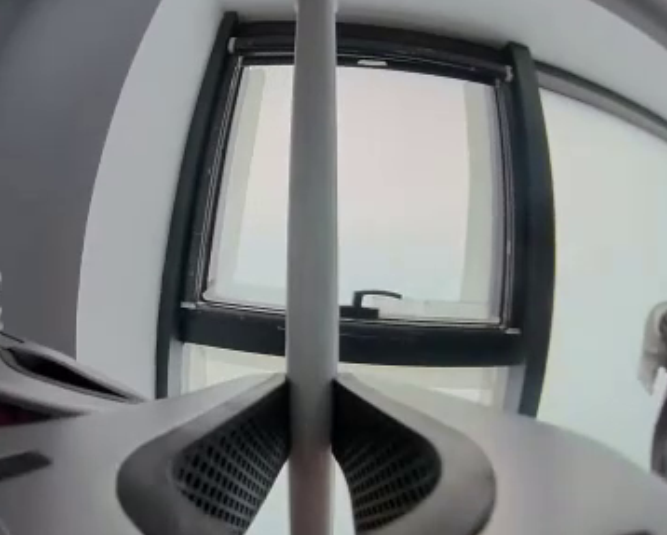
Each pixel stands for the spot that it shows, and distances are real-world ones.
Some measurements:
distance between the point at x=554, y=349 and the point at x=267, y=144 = 101.4 cm
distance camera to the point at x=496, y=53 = 65.7 cm
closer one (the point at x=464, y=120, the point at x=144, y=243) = the point at x=144, y=243
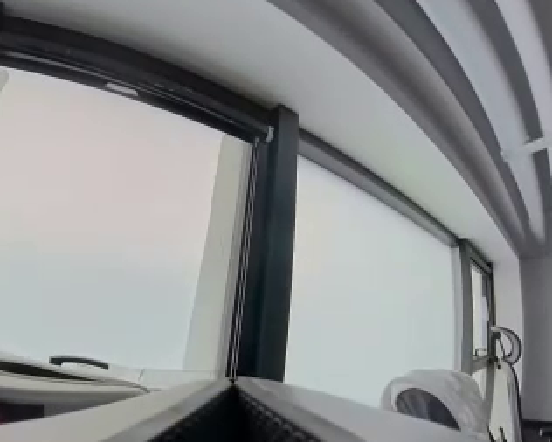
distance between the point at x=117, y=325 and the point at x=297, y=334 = 49.3 cm
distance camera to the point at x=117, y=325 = 47.3 cm
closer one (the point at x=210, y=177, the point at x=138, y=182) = the point at x=138, y=182
